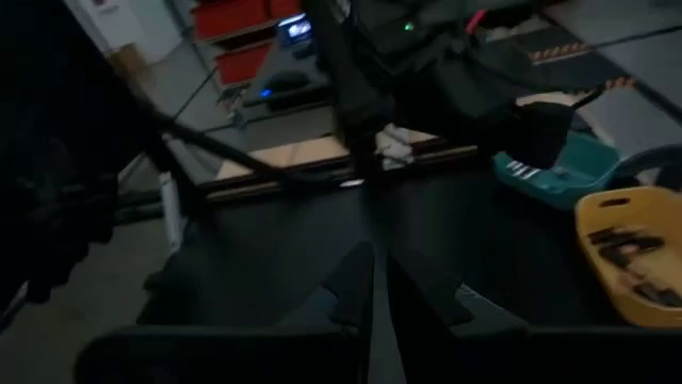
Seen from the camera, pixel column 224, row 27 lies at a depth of 94.3 in.
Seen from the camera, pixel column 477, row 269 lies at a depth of 17.7 in.
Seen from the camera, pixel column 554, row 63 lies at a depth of 94.2 in.
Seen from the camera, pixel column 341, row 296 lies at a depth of 2.7 in.
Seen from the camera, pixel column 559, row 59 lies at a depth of 95.4 in.
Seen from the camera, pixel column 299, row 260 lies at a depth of 21.2 in.
